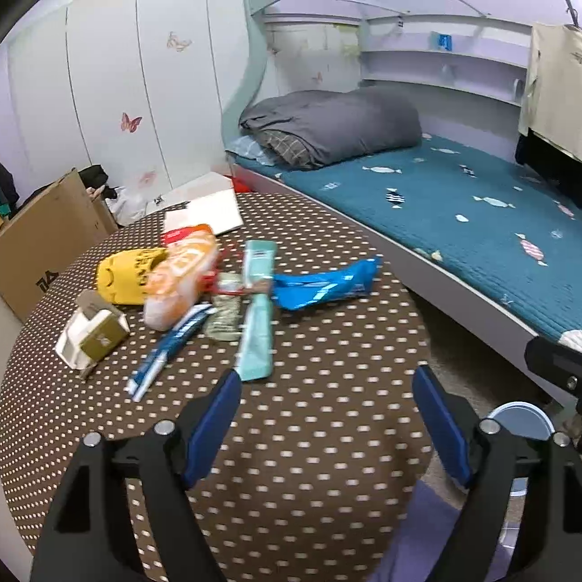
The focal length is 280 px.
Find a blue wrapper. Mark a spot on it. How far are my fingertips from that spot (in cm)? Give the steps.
Where the fingertips would meet: at (325, 370), depth ≈ 13.1 cm
Blue wrapper: at (323, 286), depth ≈ 21.1 cm
Ahead = object depth - fingertip depth = 21.1 - 13.1 = 8.0 cm
Right of the fingertips ≈ -0.2 cm
Down from the fingertips ≈ -4.4 cm
Distance = √(ahead² + right² + down²) = √(8.0² + (-0.2)² + (-4.4)²) = 9.1 cm
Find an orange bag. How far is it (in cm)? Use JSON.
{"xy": [180, 277], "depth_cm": 19.9}
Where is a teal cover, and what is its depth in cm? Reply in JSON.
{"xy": [479, 215], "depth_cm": 80.2}
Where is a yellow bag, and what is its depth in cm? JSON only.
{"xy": [121, 273], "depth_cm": 21.7}
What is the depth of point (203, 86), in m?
1.063
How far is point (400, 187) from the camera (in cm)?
96.3
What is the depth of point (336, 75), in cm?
147.9
